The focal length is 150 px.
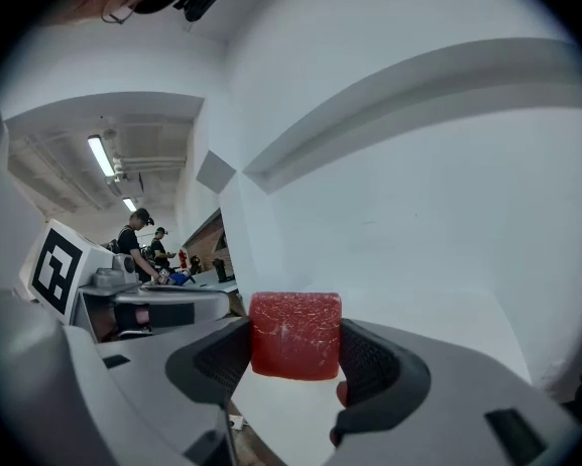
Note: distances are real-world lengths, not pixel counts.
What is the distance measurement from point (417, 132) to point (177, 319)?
27.15 inches

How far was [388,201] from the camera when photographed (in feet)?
1.546

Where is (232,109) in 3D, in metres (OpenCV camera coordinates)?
(-0.400, -0.831, 0.849)

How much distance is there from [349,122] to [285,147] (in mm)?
314

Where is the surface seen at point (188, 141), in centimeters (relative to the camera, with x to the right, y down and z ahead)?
(-180.0, -160.3, 220.4)

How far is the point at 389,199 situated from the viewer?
1.535 ft

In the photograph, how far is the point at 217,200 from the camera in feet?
4.418

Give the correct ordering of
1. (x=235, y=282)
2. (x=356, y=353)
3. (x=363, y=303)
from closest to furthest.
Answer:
(x=356, y=353)
(x=363, y=303)
(x=235, y=282)

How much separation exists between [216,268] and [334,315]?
1344 mm

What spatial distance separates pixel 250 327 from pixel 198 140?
1.271m

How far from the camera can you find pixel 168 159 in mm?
2235

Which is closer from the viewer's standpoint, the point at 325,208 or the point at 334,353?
the point at 334,353

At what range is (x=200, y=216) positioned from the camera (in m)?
1.922

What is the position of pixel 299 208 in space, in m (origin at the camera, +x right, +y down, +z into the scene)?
(0.041, -0.129, 0.785)

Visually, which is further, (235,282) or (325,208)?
(235,282)

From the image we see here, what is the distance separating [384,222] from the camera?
19.39 inches

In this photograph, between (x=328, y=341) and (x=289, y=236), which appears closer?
(x=328, y=341)

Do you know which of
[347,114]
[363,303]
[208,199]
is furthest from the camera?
[208,199]

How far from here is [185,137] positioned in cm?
216.5

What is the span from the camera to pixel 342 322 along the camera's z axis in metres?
0.092

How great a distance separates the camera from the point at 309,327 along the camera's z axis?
0.092 metres

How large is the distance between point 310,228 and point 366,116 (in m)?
0.545

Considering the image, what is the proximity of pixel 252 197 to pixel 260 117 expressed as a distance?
0.433m
